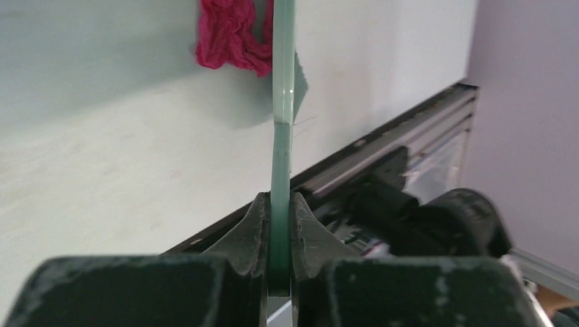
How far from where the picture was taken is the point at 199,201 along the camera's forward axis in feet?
0.79

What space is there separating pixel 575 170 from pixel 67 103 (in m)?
0.63

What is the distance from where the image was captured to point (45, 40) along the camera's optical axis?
15.0 centimetres

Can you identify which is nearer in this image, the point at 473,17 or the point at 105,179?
the point at 105,179

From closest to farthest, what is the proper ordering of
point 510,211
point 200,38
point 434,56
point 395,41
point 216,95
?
point 200,38
point 216,95
point 395,41
point 434,56
point 510,211

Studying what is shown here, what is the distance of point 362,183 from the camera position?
0.37 metres

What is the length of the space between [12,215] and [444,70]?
472mm

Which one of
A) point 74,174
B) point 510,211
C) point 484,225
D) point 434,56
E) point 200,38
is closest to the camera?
point 74,174

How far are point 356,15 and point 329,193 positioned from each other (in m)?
0.17

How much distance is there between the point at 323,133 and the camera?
0.31 meters

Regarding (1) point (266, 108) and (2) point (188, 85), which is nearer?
(2) point (188, 85)

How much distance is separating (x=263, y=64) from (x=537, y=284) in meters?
0.64

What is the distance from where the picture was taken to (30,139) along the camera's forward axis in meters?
0.16

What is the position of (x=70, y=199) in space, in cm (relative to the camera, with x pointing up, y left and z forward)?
(-2.1, 12.7, 18.0)

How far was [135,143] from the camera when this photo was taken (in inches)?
7.64

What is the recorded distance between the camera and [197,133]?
0.721ft

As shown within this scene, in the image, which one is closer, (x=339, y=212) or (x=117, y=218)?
(x=117, y=218)

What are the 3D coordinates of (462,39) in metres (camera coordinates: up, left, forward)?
(0.172, -0.240, 0.435)

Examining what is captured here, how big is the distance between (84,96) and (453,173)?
0.58 m

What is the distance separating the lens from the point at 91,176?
0.603 feet

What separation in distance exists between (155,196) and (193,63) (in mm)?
93

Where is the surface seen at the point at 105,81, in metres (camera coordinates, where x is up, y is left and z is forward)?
(0.046, 0.102, 0.172)

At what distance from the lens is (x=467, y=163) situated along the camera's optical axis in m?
0.59
